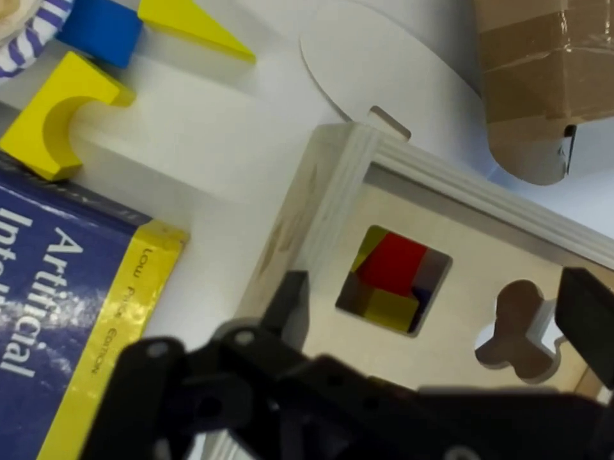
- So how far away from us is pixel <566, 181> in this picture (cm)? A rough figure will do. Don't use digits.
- thirty centimetres
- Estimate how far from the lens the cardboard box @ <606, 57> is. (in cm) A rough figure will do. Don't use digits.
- twenty-four centimetres
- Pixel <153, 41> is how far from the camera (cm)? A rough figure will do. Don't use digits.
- twenty-seven centimetres
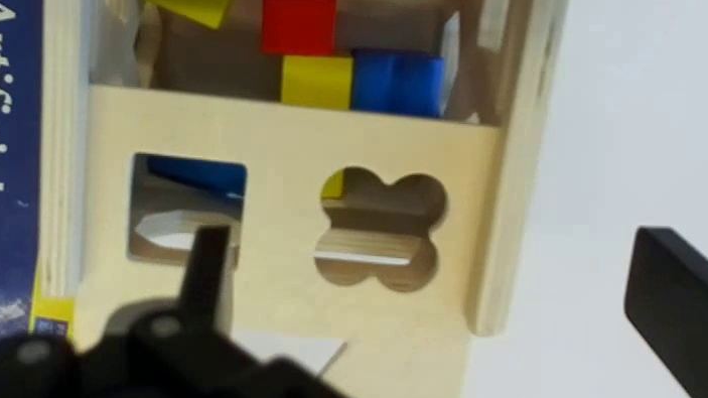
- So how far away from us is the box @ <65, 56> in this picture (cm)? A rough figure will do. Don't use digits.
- twenty centimetres
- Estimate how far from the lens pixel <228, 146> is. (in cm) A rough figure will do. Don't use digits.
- twenty-two centimetres
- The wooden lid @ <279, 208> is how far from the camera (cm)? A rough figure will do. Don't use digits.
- twenty-two centimetres
